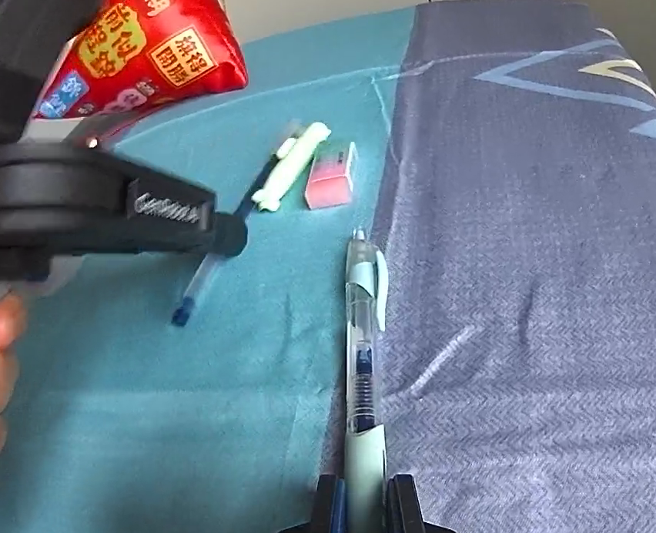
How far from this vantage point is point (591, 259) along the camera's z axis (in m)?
0.154

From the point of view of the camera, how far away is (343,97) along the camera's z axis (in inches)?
11.71

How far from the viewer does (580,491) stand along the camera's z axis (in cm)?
10.2

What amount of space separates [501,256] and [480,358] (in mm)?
46

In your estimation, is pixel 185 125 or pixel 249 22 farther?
pixel 249 22

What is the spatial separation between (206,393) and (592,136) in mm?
209

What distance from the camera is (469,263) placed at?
0.169 m

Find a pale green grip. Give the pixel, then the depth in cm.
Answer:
[366, 494], 11.2 cm

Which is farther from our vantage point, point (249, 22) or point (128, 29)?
point (249, 22)

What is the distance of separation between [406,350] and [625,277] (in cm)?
8.3

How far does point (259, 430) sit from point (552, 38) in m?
0.321

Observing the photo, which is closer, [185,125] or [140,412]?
[140,412]

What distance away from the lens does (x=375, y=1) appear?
1.977ft

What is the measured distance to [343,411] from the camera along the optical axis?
0.467 feet

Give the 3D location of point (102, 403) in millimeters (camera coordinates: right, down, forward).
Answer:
(-98, 54, 183)

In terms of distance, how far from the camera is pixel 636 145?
18.9 centimetres

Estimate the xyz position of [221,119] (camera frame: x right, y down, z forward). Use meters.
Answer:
(-0.080, -0.113, 0.339)

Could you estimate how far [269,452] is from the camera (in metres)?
0.141
